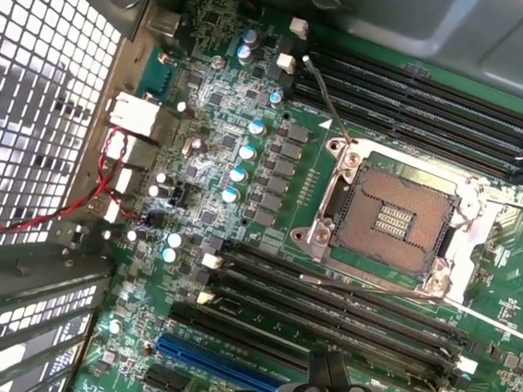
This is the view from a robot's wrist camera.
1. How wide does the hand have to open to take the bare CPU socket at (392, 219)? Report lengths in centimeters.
5.9 cm
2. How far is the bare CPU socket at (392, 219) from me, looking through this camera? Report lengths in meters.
0.209 m
